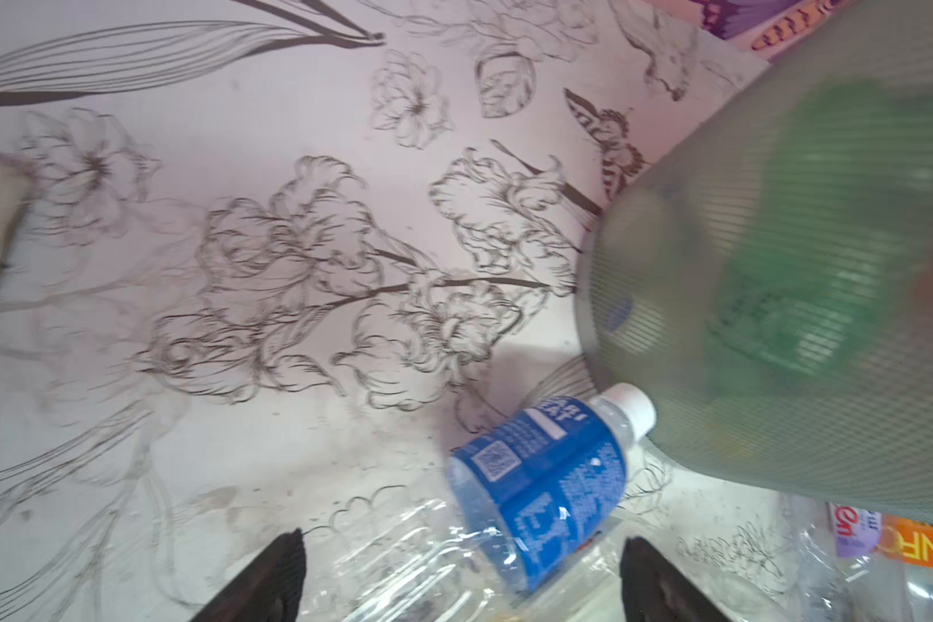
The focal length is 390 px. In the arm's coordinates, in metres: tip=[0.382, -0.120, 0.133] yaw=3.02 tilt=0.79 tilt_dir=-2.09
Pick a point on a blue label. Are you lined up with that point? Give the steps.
Blue label: at (546, 464)
Going straight down, the gripper lands at: (382, 496)
Gap right in the picture ≈ 0.062 m
Gap up in the picture ≈ 0.017 m
Picture right, in the arm's axes = (cos(yaw), sin(yaw)) = (cos(3.02), sin(3.02)) = (-0.993, 0.121)
Picture up, in the arm's axes = (-sin(yaw), cos(yaw)) = (-0.121, -0.993)
Move = gap right × picture right + gap up × picture up = 0.062 × (-0.993, 0.121) + 0.017 × (-0.121, -0.993) = (-0.064, -0.009) m
Goal = tip + move = (0.382, -0.120) + (-0.064, -0.009) = (0.318, -0.129) m
Distance to move = √((-0.064)² + (-0.009)²) = 0.065 m
Lined up (within 0.02 m)? 0.065 ≥ 0.02, so no
